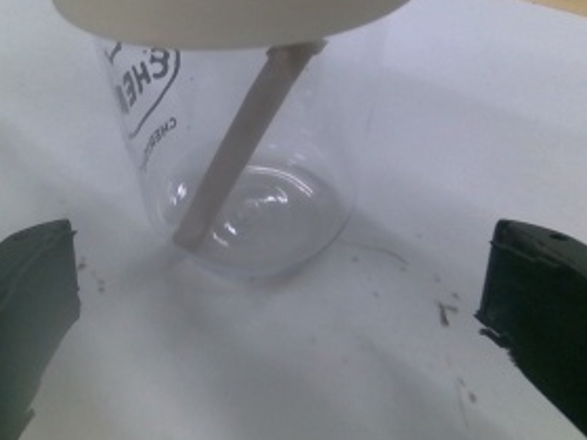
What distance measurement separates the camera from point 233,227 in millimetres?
167

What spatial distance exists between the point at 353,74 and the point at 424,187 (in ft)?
0.30

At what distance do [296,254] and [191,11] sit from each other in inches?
3.97

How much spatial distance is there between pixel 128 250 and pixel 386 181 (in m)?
0.10

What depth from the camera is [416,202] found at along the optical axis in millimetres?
180

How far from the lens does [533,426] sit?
0.12 metres

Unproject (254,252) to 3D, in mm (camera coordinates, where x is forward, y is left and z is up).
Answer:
(159, 14, -11)

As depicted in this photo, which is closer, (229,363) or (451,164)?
(229,363)

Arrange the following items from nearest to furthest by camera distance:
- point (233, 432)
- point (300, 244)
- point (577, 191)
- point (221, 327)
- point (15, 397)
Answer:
point (15, 397)
point (233, 432)
point (221, 327)
point (300, 244)
point (577, 191)

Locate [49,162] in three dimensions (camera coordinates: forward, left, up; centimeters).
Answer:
(18.7, 10.7, 2.5)

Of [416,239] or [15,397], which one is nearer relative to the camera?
[15,397]

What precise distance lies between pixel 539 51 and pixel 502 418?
8.47 inches

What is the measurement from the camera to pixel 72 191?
0.17 metres

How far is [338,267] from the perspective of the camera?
0.16 m

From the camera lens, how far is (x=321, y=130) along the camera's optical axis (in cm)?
21.0

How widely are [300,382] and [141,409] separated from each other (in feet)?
0.14

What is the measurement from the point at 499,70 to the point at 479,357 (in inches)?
6.75

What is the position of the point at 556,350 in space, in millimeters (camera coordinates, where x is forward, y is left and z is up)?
(82, -44, -22)

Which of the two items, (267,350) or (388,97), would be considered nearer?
(267,350)

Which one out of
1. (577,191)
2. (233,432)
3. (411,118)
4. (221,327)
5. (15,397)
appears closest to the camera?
(15,397)

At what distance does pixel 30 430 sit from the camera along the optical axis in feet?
0.38

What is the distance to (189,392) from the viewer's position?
125 millimetres

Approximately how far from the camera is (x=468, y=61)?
255 millimetres
